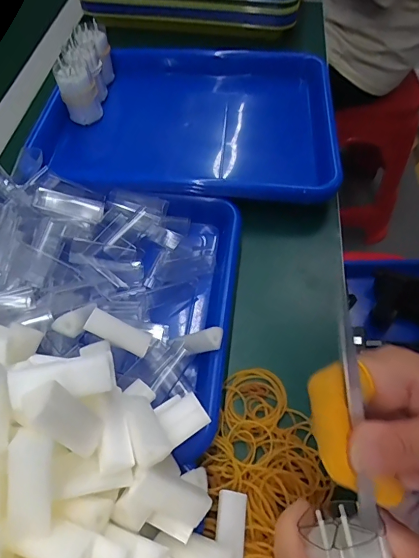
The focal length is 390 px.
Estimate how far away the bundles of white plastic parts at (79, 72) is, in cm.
47.2
